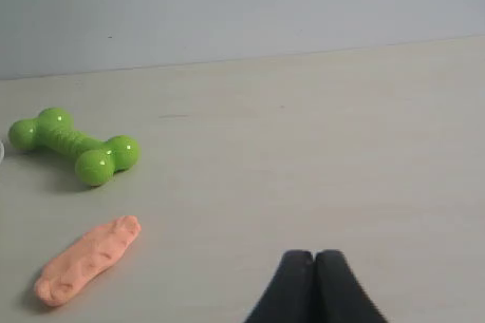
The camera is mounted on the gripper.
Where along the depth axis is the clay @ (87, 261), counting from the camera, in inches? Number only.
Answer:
14.4
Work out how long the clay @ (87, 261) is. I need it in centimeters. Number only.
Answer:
8.5
